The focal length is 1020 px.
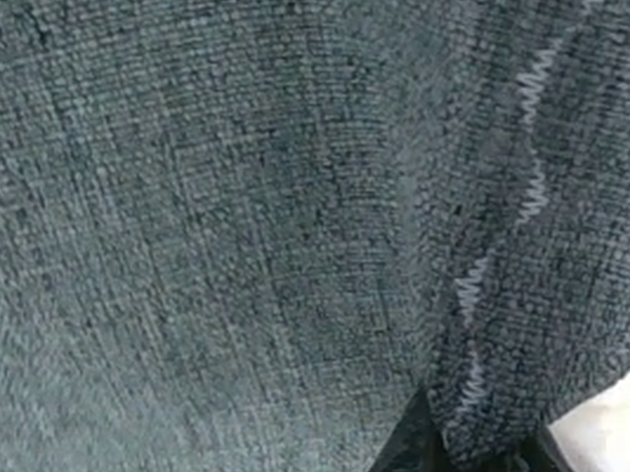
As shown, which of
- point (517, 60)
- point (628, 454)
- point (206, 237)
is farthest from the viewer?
point (628, 454)

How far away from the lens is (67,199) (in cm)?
12.8

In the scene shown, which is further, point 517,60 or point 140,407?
point 140,407

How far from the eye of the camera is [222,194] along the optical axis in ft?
0.42

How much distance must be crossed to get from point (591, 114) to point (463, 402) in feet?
0.12

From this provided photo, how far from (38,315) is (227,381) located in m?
0.03

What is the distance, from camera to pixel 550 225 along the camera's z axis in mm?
110

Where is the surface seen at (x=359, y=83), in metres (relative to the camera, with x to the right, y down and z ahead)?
(0.005, -0.017, 0.117)

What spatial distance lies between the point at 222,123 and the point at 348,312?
0.03 metres

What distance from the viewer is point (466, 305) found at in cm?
11.2

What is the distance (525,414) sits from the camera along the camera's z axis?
0.384ft

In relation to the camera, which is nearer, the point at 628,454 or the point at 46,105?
the point at 46,105

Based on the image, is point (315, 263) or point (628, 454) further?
point (628, 454)

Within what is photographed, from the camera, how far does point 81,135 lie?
0.12 meters

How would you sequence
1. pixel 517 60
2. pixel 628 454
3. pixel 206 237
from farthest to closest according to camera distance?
pixel 628 454 > pixel 206 237 > pixel 517 60

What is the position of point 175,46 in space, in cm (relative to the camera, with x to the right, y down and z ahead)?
(-1.5, -2.1, 11.6)

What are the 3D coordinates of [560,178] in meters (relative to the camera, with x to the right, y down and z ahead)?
(0.027, -0.006, 0.109)

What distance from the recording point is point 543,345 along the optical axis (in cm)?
11.5

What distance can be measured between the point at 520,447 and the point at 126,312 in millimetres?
56

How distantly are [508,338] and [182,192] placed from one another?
4.3 cm

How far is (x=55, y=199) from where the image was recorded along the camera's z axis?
0.13 metres

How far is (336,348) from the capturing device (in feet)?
0.46
